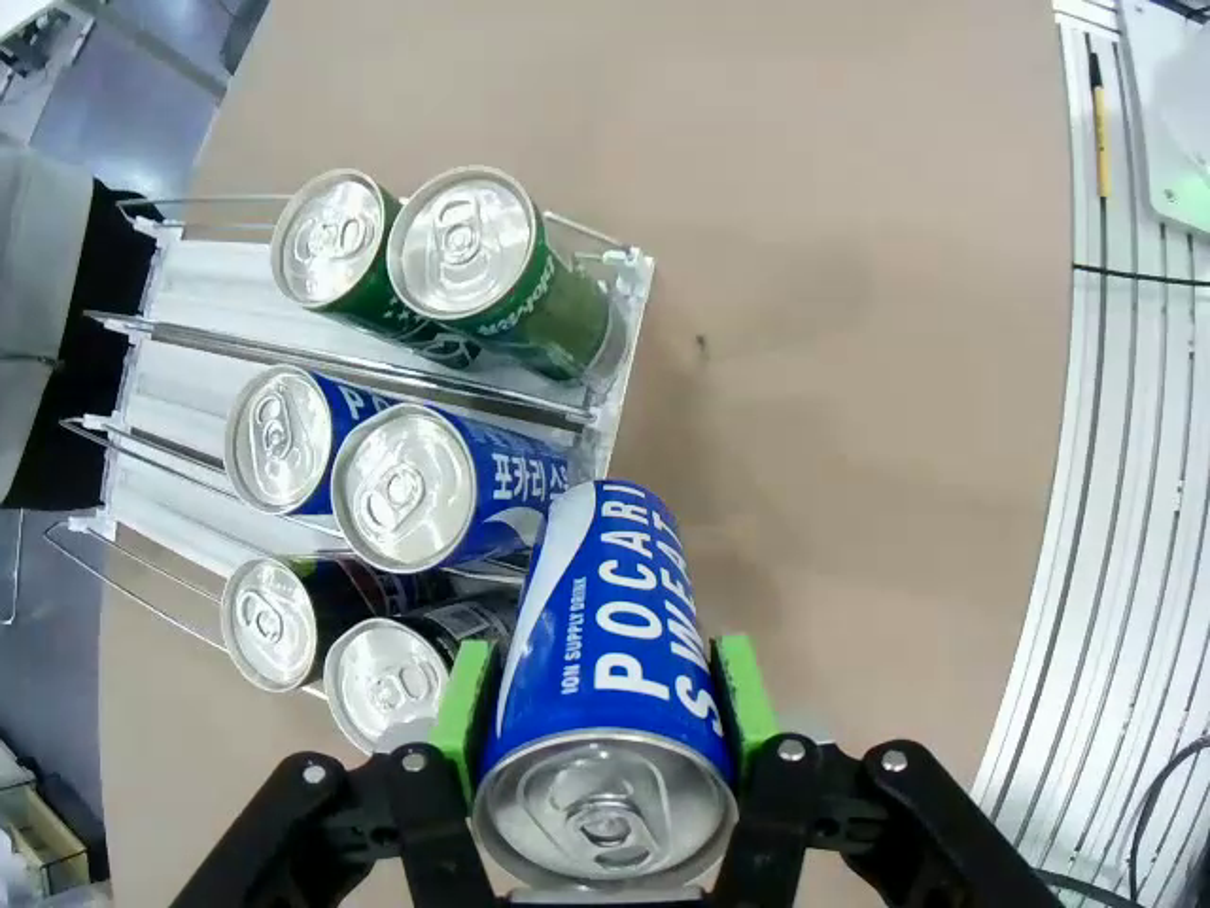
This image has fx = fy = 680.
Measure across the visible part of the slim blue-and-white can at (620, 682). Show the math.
Physical size ~ 4.1 cm
Endpoints: (501, 682), (711, 682)
Apparent size = 711 - 501 = 210 px
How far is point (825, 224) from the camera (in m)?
0.321
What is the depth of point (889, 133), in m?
0.316
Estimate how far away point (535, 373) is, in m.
0.315
